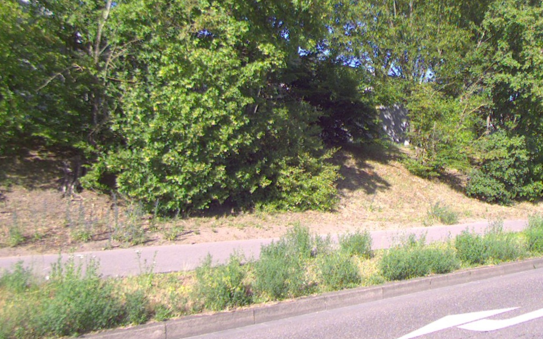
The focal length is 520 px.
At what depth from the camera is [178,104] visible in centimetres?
1011

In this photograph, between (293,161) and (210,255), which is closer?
(210,255)

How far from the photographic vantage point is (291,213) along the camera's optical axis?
12327 millimetres

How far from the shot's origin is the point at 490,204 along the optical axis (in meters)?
17.0

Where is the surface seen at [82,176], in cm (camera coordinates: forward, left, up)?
(999, 343, -13)

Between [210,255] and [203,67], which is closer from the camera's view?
[210,255]

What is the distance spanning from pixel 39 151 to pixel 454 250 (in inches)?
357

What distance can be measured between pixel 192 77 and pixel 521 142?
11839 mm

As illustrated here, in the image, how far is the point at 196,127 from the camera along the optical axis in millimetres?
9960

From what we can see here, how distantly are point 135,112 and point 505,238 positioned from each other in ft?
24.2

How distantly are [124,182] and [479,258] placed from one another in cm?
655

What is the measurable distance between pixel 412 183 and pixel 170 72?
31.2 ft

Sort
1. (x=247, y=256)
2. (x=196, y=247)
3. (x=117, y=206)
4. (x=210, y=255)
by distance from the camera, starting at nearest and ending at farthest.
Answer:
(x=247, y=256) → (x=210, y=255) → (x=196, y=247) → (x=117, y=206)

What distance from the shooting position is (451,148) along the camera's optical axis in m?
17.2

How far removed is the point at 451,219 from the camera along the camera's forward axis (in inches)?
558

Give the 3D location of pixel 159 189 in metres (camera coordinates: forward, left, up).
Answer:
(10.34, 2.13, -0.38)

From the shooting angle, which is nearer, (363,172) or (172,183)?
(172,183)

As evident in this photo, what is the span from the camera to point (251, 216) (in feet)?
38.4

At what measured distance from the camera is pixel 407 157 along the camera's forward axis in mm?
19005

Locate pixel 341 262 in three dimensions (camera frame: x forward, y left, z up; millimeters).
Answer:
(7718, -1055, -1339)

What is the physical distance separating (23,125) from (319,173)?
6666 mm

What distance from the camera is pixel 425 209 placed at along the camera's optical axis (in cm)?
1490

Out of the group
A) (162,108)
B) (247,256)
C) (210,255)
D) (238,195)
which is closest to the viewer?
(247,256)
